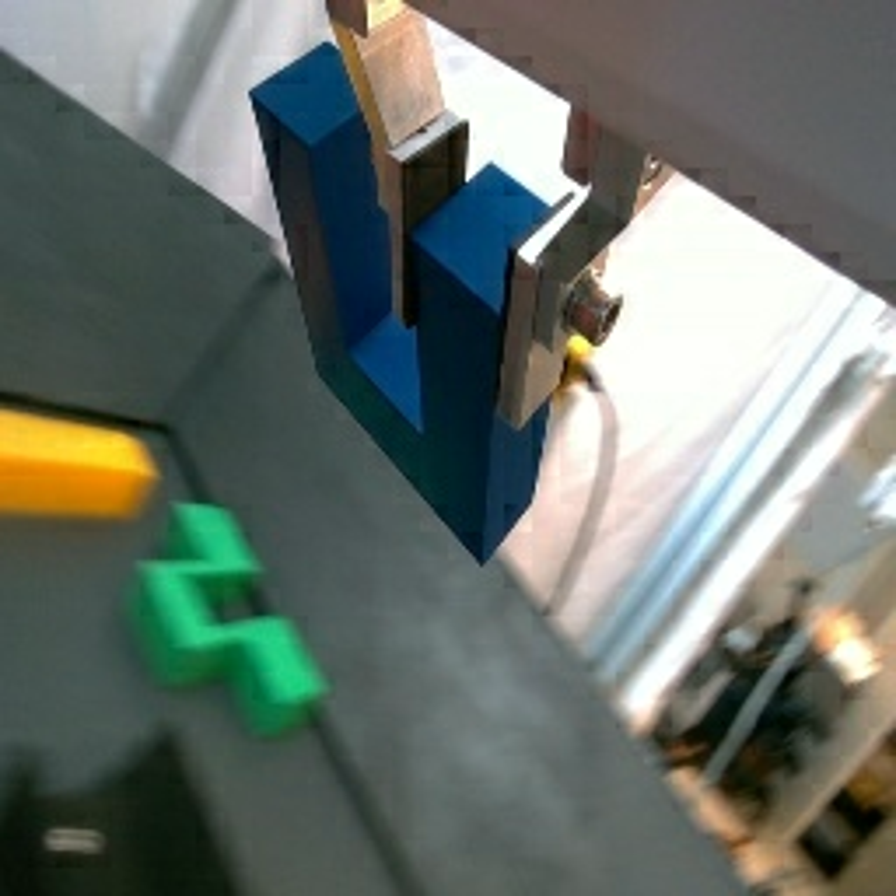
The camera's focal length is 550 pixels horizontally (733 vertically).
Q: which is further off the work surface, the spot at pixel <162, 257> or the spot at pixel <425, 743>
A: It's the spot at pixel <162, 257>.
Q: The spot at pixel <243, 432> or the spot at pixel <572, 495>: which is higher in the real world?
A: The spot at pixel <572, 495> is higher.
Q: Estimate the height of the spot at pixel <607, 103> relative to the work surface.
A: Its height is 0.313 metres.
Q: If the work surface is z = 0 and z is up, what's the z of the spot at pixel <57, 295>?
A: Its height is 0.058 metres.
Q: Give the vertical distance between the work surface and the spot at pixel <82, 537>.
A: Its height is 0.000 metres.
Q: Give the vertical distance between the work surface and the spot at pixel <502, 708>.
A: It's 0.090 metres up.
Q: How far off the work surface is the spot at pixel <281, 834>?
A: Its height is 0.000 metres.
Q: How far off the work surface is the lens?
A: It's 0.291 metres up.
